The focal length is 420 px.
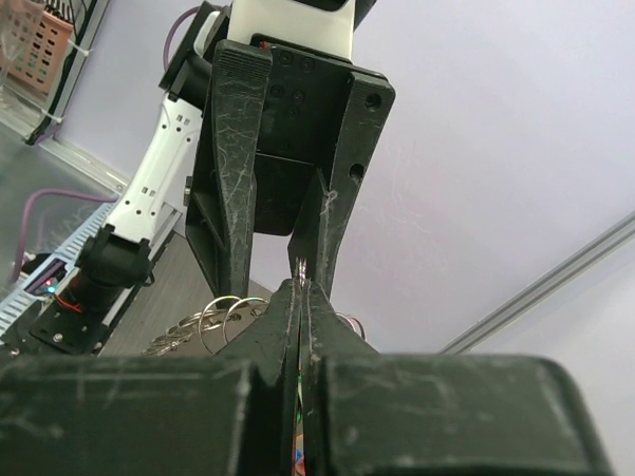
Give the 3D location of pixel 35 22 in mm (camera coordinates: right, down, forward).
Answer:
(-508, -388, 729)

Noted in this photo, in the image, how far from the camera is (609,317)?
0.777 metres

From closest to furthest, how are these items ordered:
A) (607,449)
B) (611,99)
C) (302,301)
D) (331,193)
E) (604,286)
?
(302,301) < (331,193) < (607,449) < (611,99) < (604,286)

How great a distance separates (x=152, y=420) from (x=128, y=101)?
0.840 meters

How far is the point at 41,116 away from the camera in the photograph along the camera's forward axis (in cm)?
76.0

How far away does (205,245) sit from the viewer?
0.692 ft

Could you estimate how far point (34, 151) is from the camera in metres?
0.737

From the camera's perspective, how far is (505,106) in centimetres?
74.0

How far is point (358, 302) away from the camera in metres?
0.982

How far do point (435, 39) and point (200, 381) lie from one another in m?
0.769

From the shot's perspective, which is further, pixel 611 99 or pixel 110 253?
pixel 611 99

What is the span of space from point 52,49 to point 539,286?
1095 millimetres

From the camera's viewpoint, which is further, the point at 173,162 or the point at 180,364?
the point at 173,162

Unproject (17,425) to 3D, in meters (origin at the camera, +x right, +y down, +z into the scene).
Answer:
(-0.023, 0.014, 0.031)

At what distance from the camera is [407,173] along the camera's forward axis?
81.4 centimetres

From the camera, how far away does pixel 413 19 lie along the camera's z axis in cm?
67.8

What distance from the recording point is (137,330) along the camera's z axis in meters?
0.627

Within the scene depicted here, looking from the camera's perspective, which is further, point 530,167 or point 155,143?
point 530,167

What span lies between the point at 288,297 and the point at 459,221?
0.797 m

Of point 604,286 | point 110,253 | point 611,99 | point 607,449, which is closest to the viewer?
point 110,253

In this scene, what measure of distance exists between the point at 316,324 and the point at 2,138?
2.774ft

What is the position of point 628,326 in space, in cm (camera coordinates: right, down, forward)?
(55.0, 15.7, 74.1)
